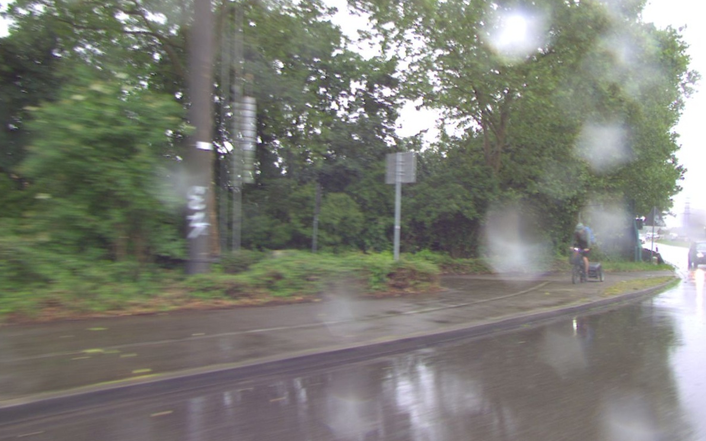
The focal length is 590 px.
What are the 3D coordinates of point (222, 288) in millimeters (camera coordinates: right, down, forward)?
(-2323, 1171, 10423)

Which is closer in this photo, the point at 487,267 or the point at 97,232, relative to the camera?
the point at 97,232

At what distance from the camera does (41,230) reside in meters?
9.72

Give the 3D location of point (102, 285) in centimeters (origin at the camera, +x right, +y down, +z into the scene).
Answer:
(-403, 100, 932)

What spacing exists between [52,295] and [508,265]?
1816cm

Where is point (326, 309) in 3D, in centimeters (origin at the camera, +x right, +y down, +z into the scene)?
(-47, 149, 1017)

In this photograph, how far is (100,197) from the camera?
396 inches

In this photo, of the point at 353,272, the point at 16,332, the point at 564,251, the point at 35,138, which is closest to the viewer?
the point at 16,332

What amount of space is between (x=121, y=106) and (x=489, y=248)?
1750cm

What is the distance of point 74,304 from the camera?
8522 millimetres

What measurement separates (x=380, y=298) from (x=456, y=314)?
2.96 metres

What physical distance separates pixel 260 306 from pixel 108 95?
4490 mm

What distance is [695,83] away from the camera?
47.6 meters

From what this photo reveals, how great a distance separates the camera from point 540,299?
1205cm

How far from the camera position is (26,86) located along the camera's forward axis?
18.9 m

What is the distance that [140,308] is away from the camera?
9.19 metres

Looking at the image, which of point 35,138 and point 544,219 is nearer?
point 35,138

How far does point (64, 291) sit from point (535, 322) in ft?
25.0

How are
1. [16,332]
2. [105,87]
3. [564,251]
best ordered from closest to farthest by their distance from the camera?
1. [16,332]
2. [105,87]
3. [564,251]

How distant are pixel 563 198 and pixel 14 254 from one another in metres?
25.8

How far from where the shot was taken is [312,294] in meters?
11.6

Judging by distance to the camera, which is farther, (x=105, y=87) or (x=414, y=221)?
(x=414, y=221)

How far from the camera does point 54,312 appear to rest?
8328mm
